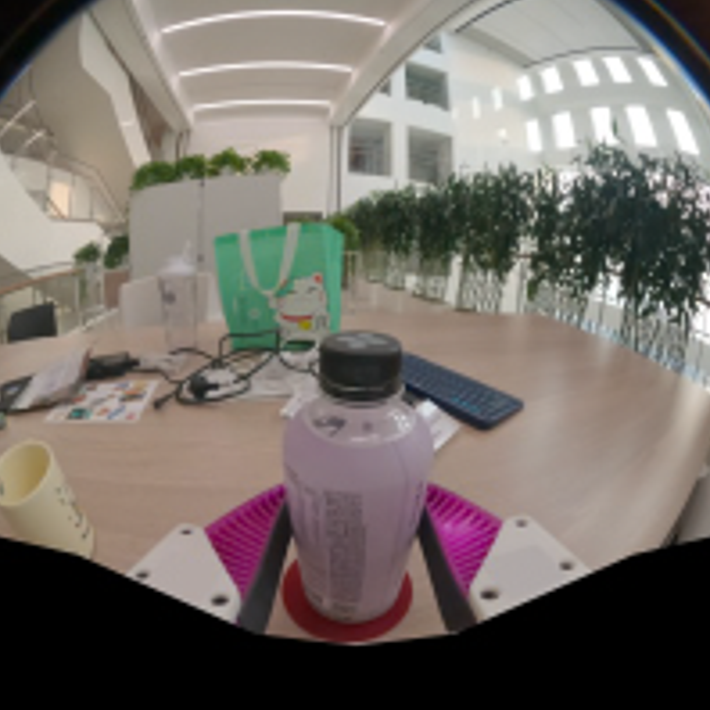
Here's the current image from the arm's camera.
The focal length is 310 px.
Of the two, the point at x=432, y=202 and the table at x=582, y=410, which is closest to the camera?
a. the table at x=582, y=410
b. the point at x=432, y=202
a.
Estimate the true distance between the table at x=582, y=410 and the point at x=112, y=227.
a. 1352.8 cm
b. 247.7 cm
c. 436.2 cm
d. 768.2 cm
d.
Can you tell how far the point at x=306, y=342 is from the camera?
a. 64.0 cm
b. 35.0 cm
a.
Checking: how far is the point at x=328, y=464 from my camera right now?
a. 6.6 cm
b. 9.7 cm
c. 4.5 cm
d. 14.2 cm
b.
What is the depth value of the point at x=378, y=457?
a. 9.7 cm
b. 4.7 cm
a.
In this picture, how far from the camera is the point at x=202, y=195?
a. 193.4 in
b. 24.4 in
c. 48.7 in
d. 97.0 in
d.
